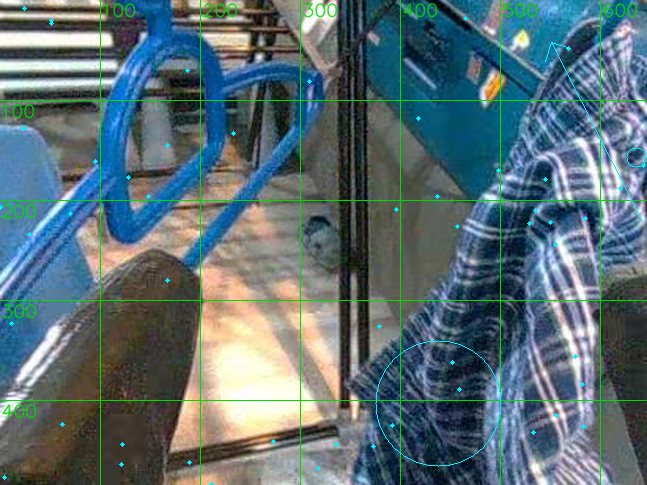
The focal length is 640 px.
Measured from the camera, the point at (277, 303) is 1.262 metres away.
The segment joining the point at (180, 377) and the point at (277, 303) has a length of 1.179 metres.
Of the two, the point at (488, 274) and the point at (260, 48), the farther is the point at (260, 48).
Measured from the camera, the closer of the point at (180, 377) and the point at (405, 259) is the point at (180, 377).
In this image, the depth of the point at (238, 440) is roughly 0.985 metres.
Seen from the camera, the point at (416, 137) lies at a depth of 0.869 metres.
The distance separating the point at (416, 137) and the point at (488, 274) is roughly 0.584 metres.
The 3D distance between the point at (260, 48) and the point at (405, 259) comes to 0.373 metres.
